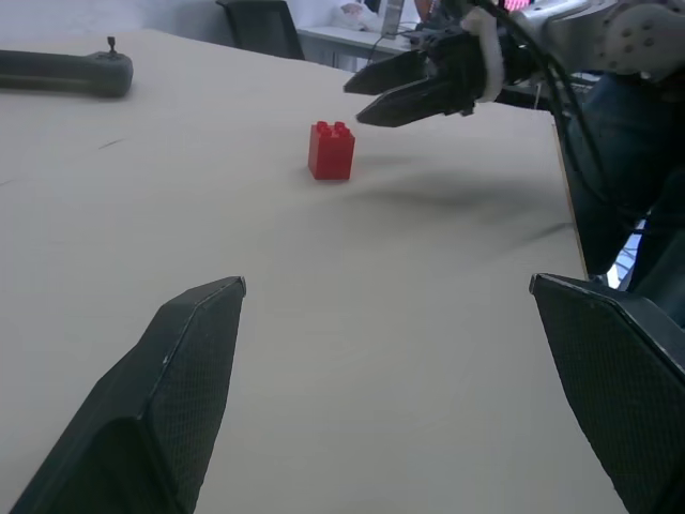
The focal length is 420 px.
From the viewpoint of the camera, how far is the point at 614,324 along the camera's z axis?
0.07m

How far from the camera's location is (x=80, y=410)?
0.06 m

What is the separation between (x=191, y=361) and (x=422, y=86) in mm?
311

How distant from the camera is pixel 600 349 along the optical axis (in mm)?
74

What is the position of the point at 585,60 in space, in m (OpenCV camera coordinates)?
(0.187, -0.152, 0.319)

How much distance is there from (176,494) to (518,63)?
0.36m

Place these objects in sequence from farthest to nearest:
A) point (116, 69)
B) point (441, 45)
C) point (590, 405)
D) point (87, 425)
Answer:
point (116, 69) > point (441, 45) > point (590, 405) > point (87, 425)

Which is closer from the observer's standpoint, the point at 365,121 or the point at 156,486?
the point at 156,486

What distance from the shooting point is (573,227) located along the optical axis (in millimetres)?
336

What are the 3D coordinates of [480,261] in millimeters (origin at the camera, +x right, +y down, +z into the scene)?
(91, 2, 278)

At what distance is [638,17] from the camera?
0.975ft

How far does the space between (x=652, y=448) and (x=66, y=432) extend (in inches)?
3.28

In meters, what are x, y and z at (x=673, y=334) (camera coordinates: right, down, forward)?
(0.052, 0.012, 0.065)

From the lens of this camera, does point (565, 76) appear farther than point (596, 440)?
Yes

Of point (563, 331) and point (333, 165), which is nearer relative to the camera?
point (563, 331)

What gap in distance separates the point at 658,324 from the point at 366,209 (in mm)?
257

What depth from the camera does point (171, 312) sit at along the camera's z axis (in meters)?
0.07

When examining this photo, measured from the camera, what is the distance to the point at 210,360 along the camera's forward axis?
77mm

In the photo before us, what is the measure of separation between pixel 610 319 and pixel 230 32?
116.0cm

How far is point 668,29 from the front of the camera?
29.7 centimetres

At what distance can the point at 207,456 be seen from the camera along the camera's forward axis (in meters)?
0.07

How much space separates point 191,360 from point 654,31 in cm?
38.3

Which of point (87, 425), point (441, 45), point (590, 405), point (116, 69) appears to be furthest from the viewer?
point (116, 69)
